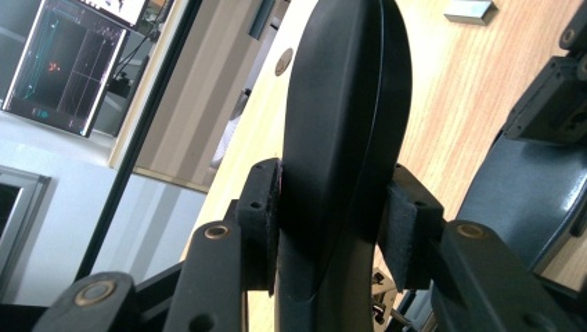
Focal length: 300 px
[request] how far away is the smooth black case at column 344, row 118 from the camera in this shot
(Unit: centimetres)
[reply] 6.7 centimetres
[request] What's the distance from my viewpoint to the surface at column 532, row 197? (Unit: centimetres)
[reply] 14.6 centimetres
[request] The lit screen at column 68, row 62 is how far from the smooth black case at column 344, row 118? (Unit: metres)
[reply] 1.899 metres
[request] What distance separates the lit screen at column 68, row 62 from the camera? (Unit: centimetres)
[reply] 149.6 centimetres
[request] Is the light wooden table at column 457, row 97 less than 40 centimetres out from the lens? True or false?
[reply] True
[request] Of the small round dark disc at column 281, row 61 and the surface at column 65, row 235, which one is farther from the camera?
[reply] The surface at column 65, row 235
